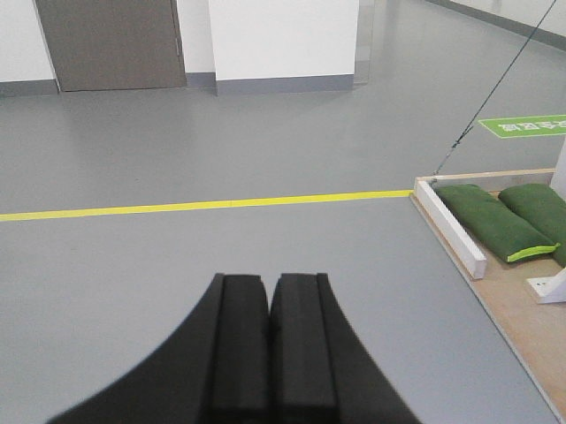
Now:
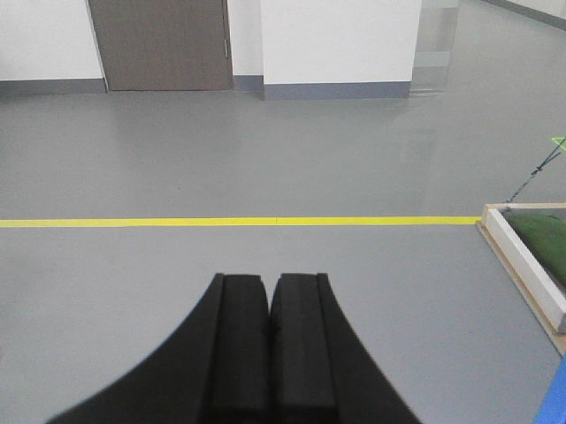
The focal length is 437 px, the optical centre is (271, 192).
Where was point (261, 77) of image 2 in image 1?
[213, 73]
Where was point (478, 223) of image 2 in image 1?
[411, 195]
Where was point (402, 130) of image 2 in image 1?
[346, 118]
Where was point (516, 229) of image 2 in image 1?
[441, 197]
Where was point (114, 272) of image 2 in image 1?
[77, 257]
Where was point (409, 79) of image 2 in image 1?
[352, 72]
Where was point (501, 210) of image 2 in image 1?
[429, 182]
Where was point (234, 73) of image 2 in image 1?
[187, 71]
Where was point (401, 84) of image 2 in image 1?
[344, 77]
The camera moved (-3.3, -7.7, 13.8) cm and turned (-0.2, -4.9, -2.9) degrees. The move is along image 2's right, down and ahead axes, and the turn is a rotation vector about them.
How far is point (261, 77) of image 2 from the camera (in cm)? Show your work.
Same point in image 1: (213, 73)
Lens distortion: small
Corrected for the turn = (213, 73) rotated by (0.2, 4.9, 2.9) degrees = (257, 70)
Parallax in y = 70 - 77 = -7 px, too small to triangulate
Estimated depth ≈ 309.7 cm
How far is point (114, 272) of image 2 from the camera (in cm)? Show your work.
Same point in image 1: (77, 257)
Lens distortion: small
Corrected for the turn = (77, 257) rotated by (0.2, 4.9, 2.9) degrees = (117, 245)
Parallax in y = 245 - 272 = -27 px
Pixels from centre = 245 - 192 = 53 px
Depth = (focal length × move down - pixels from centre × move ahead) / parallax = (437 × (-7.7) - 53 × 13.8) / (-27) = (-3364.9 - 731.4) / (-27) = -4096.3 / (-27) = 151.7 cm
